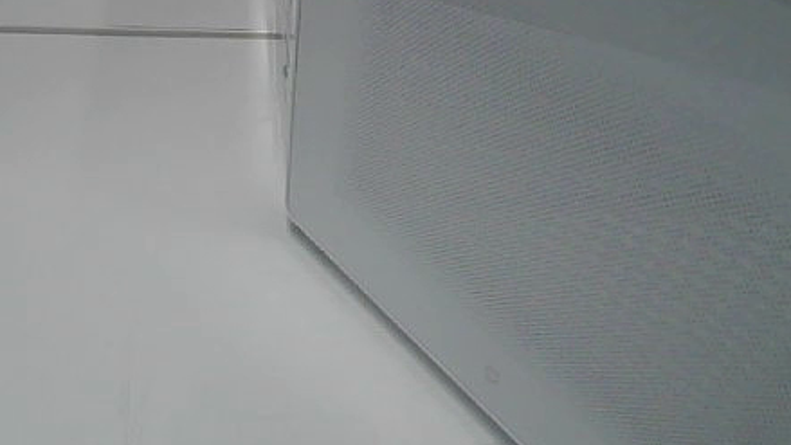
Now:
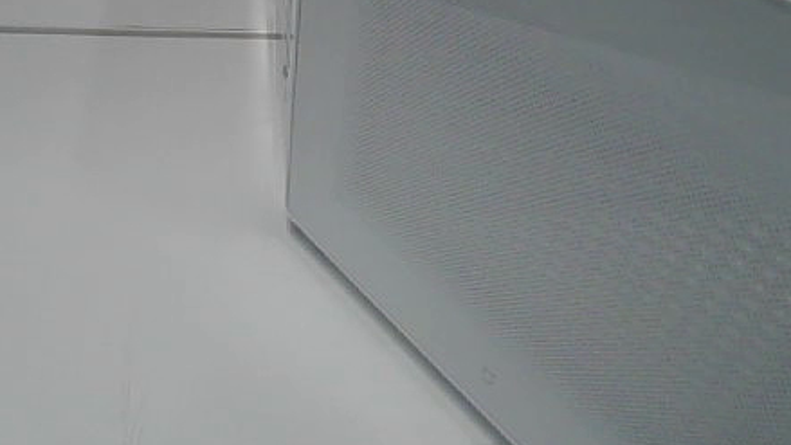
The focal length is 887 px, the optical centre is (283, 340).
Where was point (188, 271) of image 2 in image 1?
[189, 271]
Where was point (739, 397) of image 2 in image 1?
[746, 398]
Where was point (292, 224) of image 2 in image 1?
[292, 224]
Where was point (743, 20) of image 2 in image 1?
[751, 19]
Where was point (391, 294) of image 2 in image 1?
[394, 295]
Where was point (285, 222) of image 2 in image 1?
[285, 222]
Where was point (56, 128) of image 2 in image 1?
[56, 128]
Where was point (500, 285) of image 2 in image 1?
[503, 286]
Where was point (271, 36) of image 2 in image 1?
[270, 36]
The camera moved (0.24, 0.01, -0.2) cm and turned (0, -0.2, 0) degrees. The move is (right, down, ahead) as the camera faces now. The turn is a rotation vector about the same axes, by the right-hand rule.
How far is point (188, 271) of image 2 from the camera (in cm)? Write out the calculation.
In image 1: (189, 271)
Lens distortion: small
Without the rotation = (189, 271) rotated by (0, 0.2, 0) degrees = (192, 271)
Shift in x = 192 − 188 = 4 px, too small to triangulate
Depth ≈ 52.3 cm
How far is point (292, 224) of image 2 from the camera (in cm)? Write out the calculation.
In image 1: (292, 224)
Lens distortion: small
Without the rotation = (292, 224) rotated by (0, 0.2, 0) degrees = (295, 224)
Shift in x = 295 − 292 = 3 px, too small to triangulate
Depth ≈ 55.2 cm
